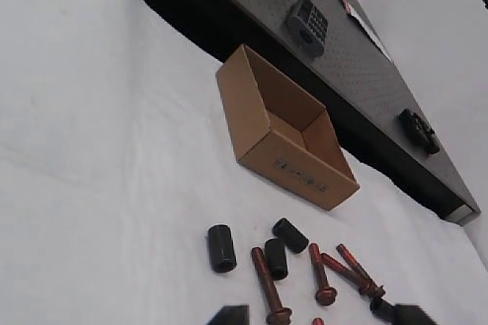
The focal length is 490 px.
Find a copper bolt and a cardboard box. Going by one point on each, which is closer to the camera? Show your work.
Copper bolt: pixel (326, 293), depth ≈ 42.7 cm
Cardboard box: pixel (301, 127), depth ≈ 63.7 cm
Compare the depths: 42.7 < 63.7
Closer: copper bolt
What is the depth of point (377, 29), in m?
1.50
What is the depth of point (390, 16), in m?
1.48
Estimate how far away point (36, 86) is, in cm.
32.1
